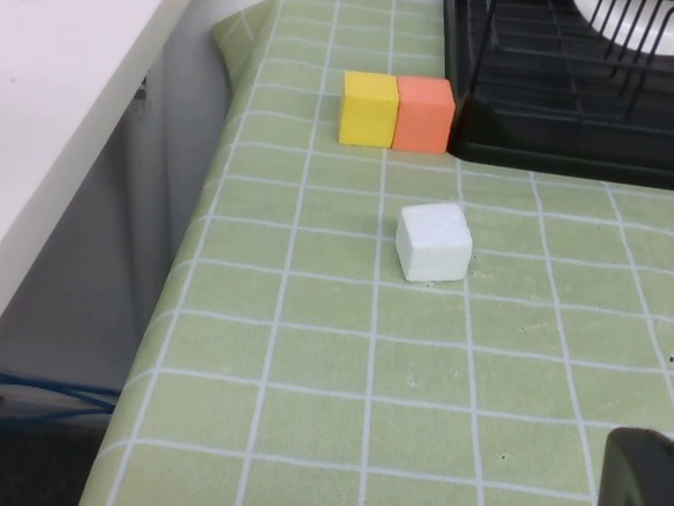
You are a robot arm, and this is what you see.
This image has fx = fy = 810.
> Of the two, the surface at column 205, row 142 and the surface at column 589, row 30, which is closest to the camera?
the surface at column 589, row 30
> How far away does the surface at column 136, row 460 sit from the point where this was shot?
12.7 inches
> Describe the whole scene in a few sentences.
Three small blocks sit on a light green cloth with a white grid pattern: a yellow one and an orange one side by side, and a white one nearer the camera. A black rack holding something white is at the top right. On the left are a white surface, a grey area below it and some blue cables.
> Looking at this photo, would you say the surface at column 600, row 459 is nearer to the camera than the rack near column 597, row 123?
yep
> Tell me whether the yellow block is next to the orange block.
Yes, the yellow block is right next to the orange block.
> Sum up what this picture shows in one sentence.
The picture shows yellow, orange and white blocks on a green checked cloth, next to a black rack.
